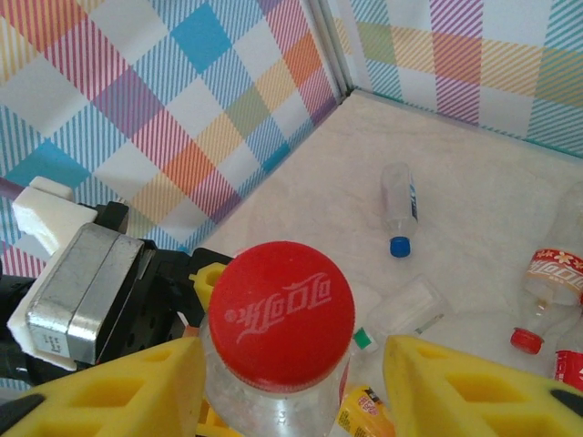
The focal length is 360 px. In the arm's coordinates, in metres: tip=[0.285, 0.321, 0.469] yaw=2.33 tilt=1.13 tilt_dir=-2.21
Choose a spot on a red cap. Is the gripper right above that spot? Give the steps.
Red cap: pixel (281, 314)
Spot straight below the gripper: (292, 354)
Offset right in the picture ~ 0.008 m (measured parallel to the ground, though from here the point appears left of the landing spot)
Offset up in the picture ~ -0.001 m
Picture right, in the arm's axes = (cos(yaw), sin(yaw)) = (cos(2.33), sin(2.33)) = (-0.688, 0.725)
Picture up, in the arm's axes = (-sin(yaw), cos(yaw)) = (-0.725, -0.688)
Move = offset right * picture right + offset up * picture up = 0.008 * (-0.688, 0.725) + (-0.001) * (-0.725, -0.688) = (-0.005, 0.006) m
Goal = tip + move = (0.285, 0.321) + (-0.005, 0.006) = (0.280, 0.327) m
Length of the move = sqrt((-0.005)**2 + 0.006**2) = 0.008 m
Lined up (within 0.02 m)? 0.008 < 0.02, so yes
